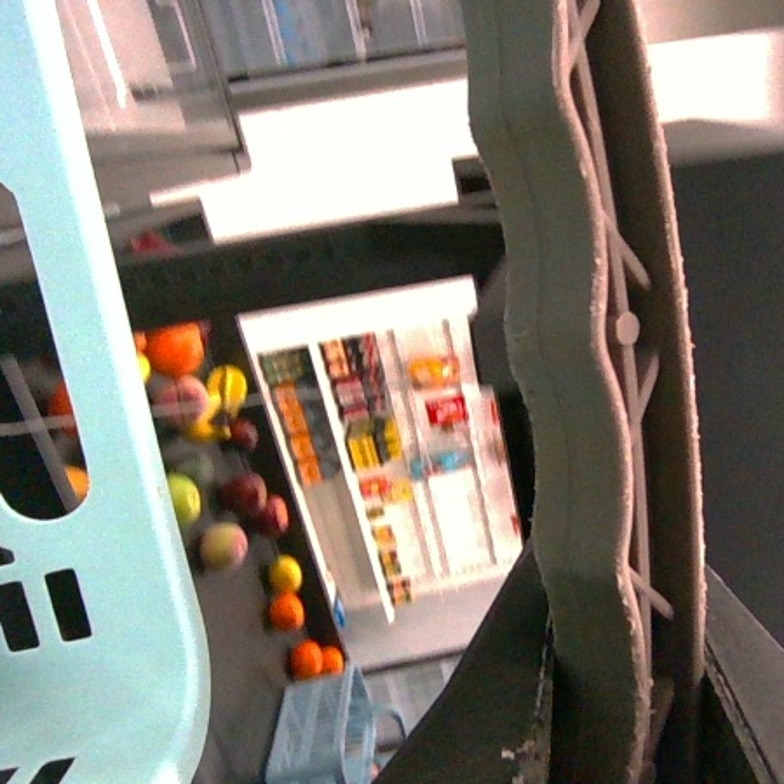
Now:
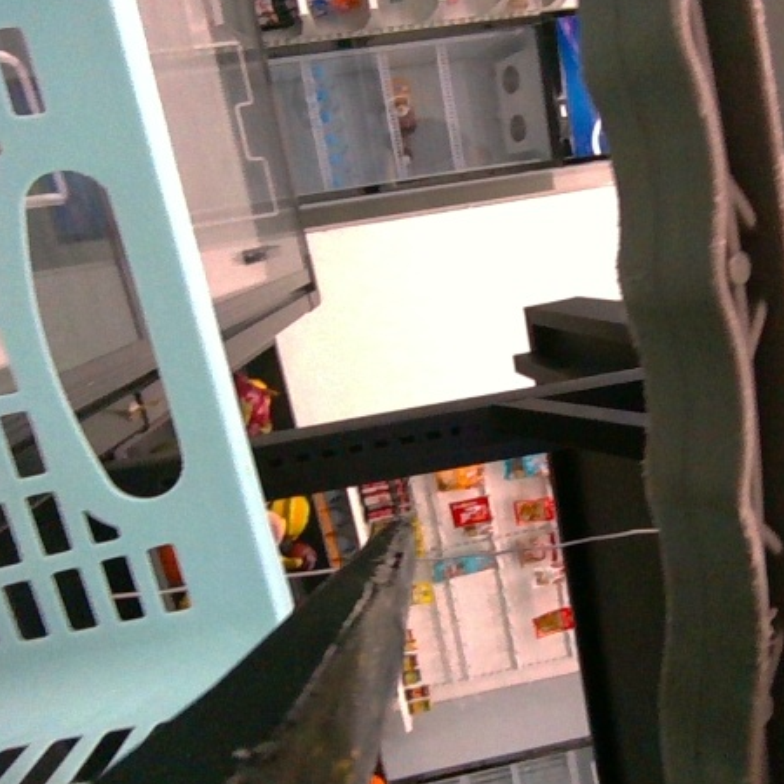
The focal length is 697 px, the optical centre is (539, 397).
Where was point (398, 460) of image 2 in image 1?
[268, 287]
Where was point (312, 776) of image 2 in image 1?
on the gripper
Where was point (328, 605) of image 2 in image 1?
on the gripper
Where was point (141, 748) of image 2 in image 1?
on the gripper
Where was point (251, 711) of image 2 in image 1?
on the gripper
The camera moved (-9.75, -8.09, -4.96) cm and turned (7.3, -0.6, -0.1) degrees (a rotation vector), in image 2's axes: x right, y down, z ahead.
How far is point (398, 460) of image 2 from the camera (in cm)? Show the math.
Match in image 1: (268, 287)
Lens distortion: small
With the camera's turn undone = (268, 287) rotated by (-7.3, 0.6, 0.1) degrees = (280, 376)
Disparity in x = 280 - 398 = -118 px
Pixels from centre = 280 - 539 = -259 px
Depth = (focal length × move right - pixels from centre × move ahead) / disparity = (697 × (-9.75) - (-259) × (-4.96)) / (-118) = (-6795.75 - 1284.64) / (-118) = -8080.39 / (-118) = 68.5 cm
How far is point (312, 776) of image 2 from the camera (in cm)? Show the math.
Match in image 1: it moves with the camera, so can't triangulate
Depth by eye ≈ 6.8 cm
